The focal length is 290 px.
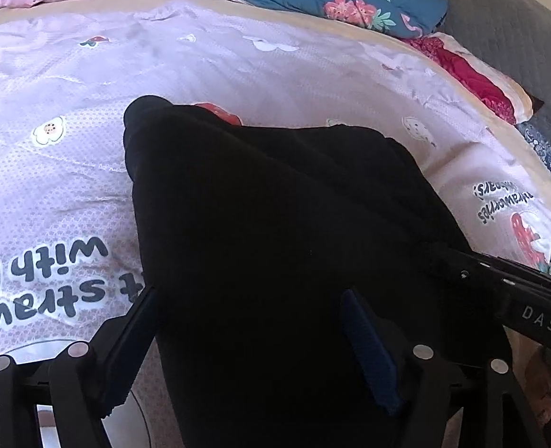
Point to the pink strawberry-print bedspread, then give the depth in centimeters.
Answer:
(13, 182), 15.8 centimeters

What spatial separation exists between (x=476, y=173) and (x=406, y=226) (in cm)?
28.0

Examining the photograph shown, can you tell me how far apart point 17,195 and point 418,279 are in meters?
0.28

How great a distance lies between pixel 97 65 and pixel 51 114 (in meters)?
0.11

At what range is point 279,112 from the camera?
295 millimetres

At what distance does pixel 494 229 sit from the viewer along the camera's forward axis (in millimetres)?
289

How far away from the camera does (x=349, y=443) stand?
95 millimetres

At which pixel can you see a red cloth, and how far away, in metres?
(474, 78), 0.777 metres

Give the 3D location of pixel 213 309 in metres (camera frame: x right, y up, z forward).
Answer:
(-0.025, -0.036, 0.116)

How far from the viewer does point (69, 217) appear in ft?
0.54

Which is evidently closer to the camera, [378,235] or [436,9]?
[378,235]

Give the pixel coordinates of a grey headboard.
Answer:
(536, 40)

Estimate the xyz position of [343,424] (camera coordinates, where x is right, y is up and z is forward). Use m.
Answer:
(0.031, -0.084, 0.101)

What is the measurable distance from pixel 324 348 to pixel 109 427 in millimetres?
115

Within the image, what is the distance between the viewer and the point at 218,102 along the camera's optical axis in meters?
0.28

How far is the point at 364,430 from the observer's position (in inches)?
3.91

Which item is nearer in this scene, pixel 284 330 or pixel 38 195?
pixel 284 330

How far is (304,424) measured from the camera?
9.9cm

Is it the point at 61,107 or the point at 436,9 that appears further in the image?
the point at 436,9

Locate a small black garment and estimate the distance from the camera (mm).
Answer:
(269, 220), 141 mm

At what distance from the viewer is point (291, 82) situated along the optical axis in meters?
0.35
